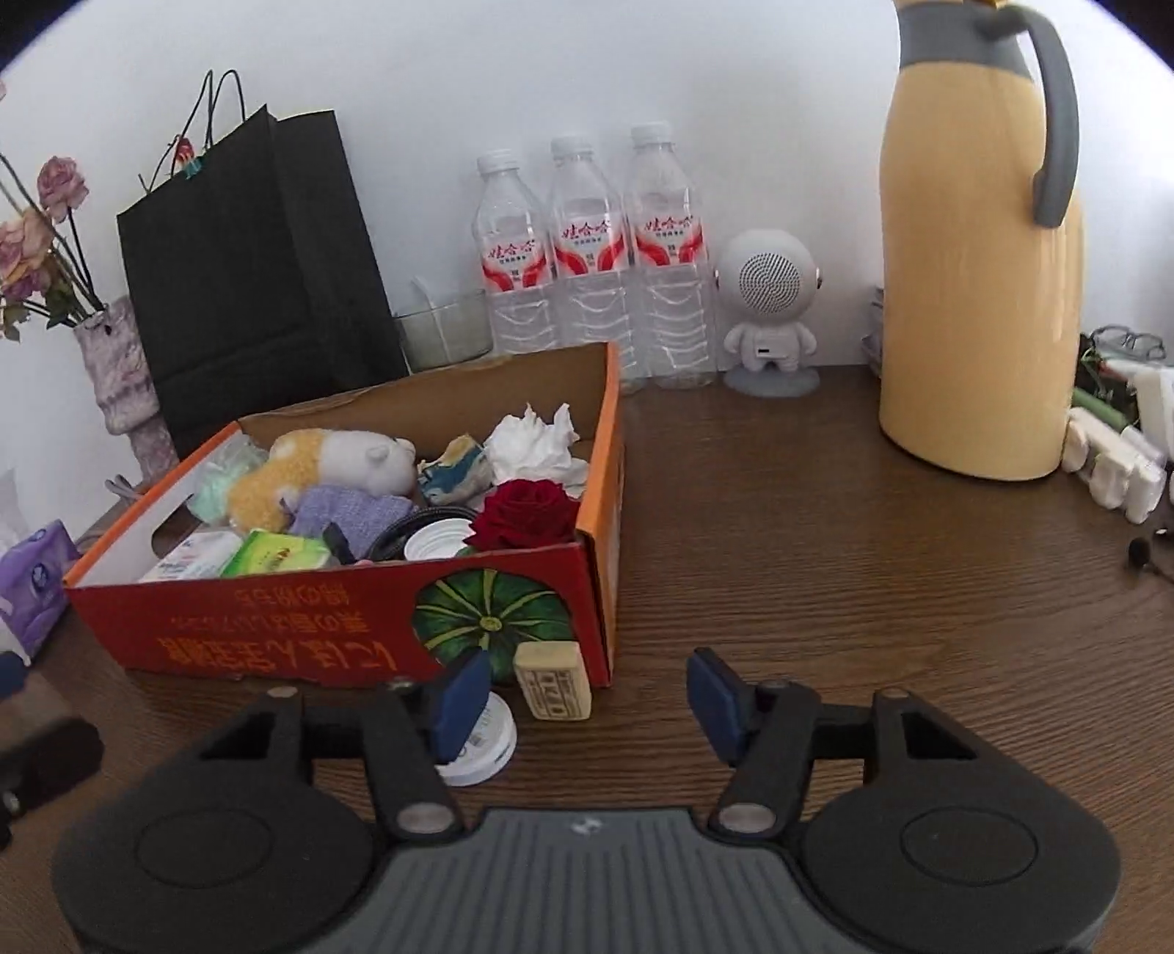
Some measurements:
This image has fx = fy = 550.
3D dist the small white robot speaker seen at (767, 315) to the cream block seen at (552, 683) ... 13.1 inches.
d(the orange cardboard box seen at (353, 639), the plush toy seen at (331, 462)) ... 7.2 inches.
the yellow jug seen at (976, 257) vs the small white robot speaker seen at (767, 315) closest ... The yellow jug.
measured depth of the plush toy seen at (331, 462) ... 13.3 inches.
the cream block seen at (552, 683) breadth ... 1.0 inches.
